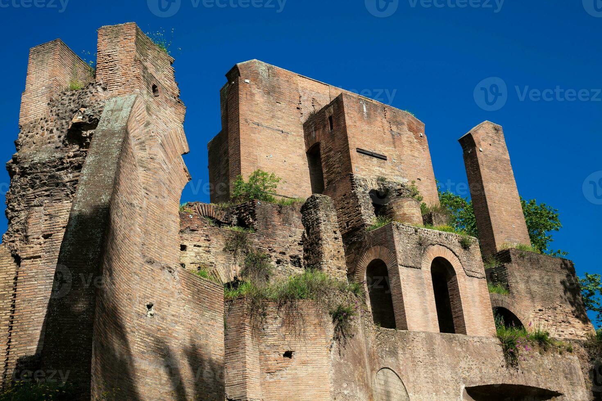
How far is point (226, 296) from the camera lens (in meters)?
12.8

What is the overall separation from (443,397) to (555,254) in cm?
1242

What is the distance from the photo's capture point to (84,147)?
1053cm

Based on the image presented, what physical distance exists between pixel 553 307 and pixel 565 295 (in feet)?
2.32

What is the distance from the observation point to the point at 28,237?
985 cm

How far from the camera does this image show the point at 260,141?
19.9 metres

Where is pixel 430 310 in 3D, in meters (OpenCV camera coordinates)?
(2.99, 2.55, 15.88)

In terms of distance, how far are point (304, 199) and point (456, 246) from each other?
455 centimetres

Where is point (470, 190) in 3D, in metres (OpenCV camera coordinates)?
(5.43, -0.31, 22.05)

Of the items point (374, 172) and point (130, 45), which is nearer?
point (130, 45)

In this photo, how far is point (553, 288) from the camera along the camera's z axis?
19641 millimetres

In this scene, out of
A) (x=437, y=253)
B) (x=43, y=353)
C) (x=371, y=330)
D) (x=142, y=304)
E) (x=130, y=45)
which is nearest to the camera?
(x=43, y=353)

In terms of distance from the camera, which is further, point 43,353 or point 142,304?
point 142,304

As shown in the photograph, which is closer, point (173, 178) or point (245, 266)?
point (173, 178)

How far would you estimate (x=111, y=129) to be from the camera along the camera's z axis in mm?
10148

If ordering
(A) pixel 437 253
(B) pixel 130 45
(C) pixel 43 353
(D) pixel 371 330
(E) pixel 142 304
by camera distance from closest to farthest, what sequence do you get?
(C) pixel 43 353, (E) pixel 142 304, (B) pixel 130 45, (D) pixel 371 330, (A) pixel 437 253

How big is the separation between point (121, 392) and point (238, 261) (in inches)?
273

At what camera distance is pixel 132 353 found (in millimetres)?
9070

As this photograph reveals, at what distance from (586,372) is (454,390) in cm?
472

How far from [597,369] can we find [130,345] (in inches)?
526

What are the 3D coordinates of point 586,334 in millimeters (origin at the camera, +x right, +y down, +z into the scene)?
(8040, 3775, 19344)

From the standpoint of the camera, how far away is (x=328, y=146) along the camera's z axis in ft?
65.7

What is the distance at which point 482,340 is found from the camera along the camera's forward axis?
1609 cm
